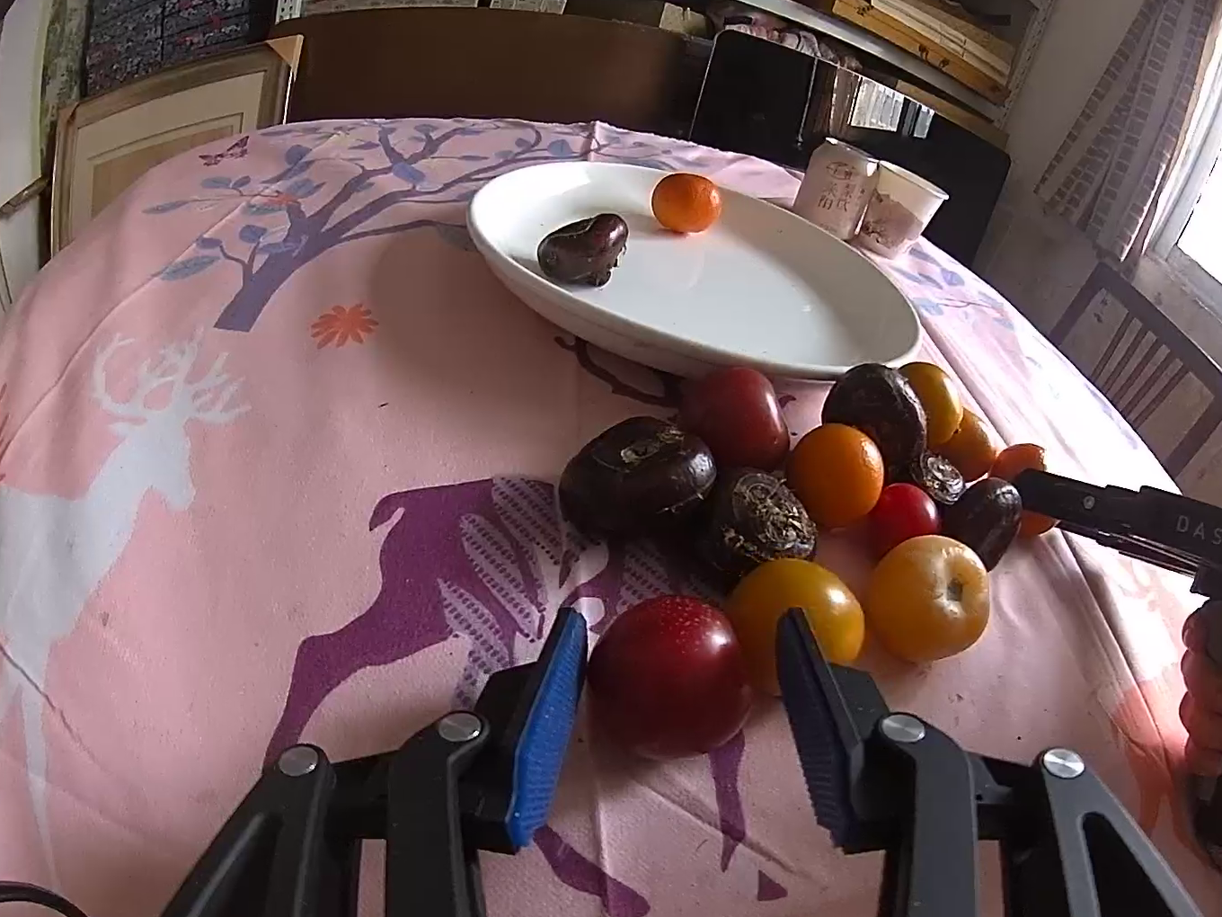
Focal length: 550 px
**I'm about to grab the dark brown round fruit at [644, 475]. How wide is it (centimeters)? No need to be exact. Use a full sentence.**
Width-wise, the dark brown round fruit at [644, 475] comes in at 5 centimeters.

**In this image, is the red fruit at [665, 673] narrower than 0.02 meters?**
No

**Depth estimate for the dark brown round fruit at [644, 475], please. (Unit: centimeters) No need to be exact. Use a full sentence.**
The dark brown round fruit at [644, 475] has a depth from the camera of 16 centimeters.

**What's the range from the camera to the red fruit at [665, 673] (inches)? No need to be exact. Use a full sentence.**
The red fruit at [665, 673] has a depth from the camera of 4 inches.

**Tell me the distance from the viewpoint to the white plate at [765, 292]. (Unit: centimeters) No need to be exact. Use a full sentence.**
The white plate at [765, 292] is at a depth of 32 centimeters.

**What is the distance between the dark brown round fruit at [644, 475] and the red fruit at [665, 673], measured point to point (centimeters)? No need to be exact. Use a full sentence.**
The estimated distance from the red fruit at [665, 673] to the dark brown round fruit at [644, 475] is 6 centimeters.

